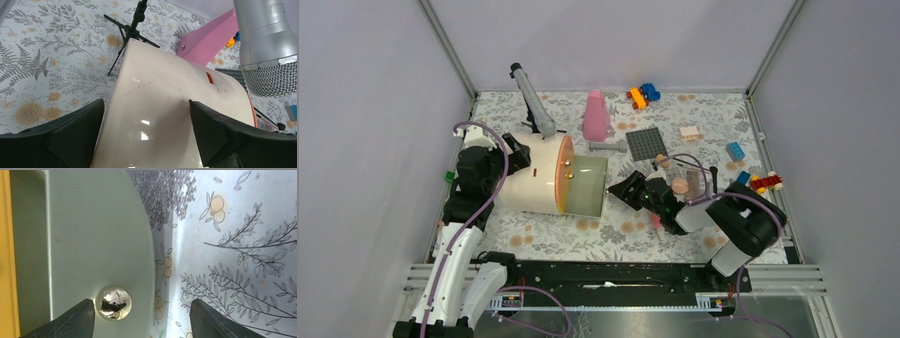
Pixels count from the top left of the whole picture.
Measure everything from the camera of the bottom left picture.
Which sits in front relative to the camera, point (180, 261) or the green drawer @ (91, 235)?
It's the green drawer @ (91, 235).
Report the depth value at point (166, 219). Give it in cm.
Somewhere near 20.0 centimeters.
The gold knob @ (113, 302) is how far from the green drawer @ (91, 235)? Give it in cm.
It's about 4.3 centimeters.
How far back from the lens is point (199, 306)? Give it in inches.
Depth: 5.0 inches.
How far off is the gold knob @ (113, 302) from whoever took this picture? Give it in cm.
I'd estimate 15.6 centimeters.
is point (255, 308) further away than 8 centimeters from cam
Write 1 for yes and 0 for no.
1
